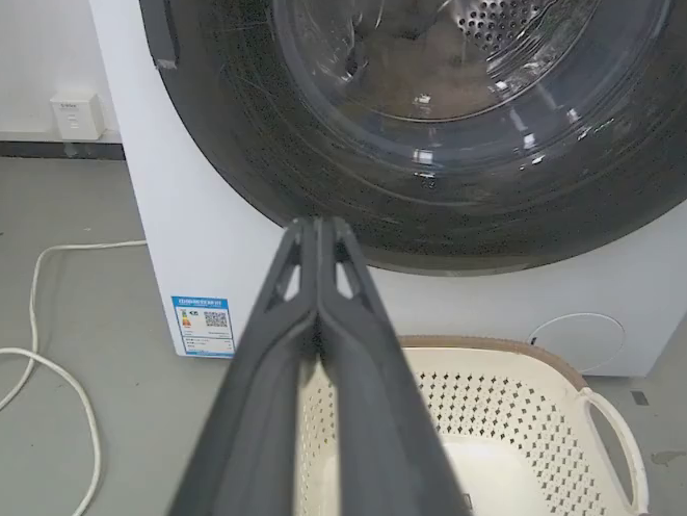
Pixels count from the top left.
Query: Which one is more distant from the lens: the surface at <221, 101> or the surface at <141, 8>? Answer in a sentence.
Result: Of the surface at <221, 101> and the surface at <141, 8>, the one sitting further away is the surface at <221, 101>.
Query: How far is the door at <495, 26> from where the picture was taken? Round it. Answer in a sentence.
Result: The distance from the camera to the door at <495, 26> comes out to 0.44 metres.
Query: Depth to the surface at <614, 272>, please. Round it. Tell me briefly.
Result: The depth of the surface at <614, 272> is 0.56 metres.
Query: How far back from the lens is the surface at <492, 357>? Round it. Tell me briefly.
Result: The surface at <492, 357> sits 0.56 metres from the camera.
Query: Tell me the distance between the surface at <141, 8> and the surface at <349, 60>. Round it. Answer in a sentence.
Result: The distance separating the surface at <141, 8> and the surface at <349, 60> is roughly 0.19 metres.
Query: What's the distance to the surface at <234, 93> from the camera position? Round it. Answer in a sentence.
Result: Along the camera's viewing axis, the surface at <234, 93> is 0.41 metres out.
Query: Compare the depth of the surface at <420, 292> and the surface at <349, 60>. Which is farther? Answer in a sentence.
Result: Measured from the camera, the farther of the surface at <420, 292> and the surface at <349, 60> is the surface at <420, 292>.
Query: dist the door at <495, 26> to the surface at <234, 93>? Round it. Answer in a sentence.
Result: Measured point to point, the door at <495, 26> and the surface at <234, 93> are 0.24 metres apart.
